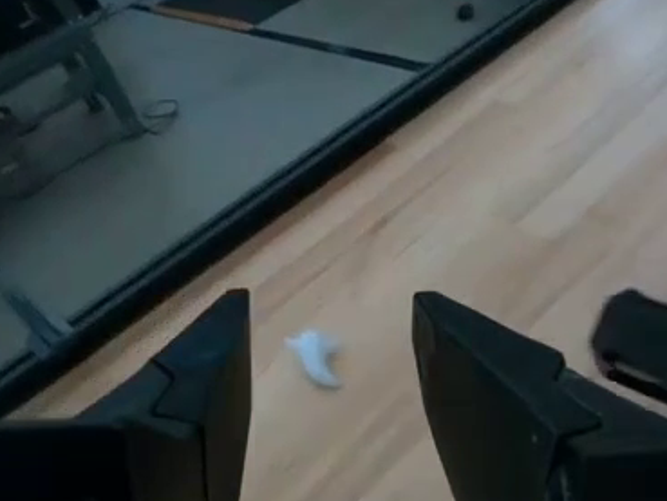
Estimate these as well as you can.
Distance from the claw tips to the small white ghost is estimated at 195 mm.
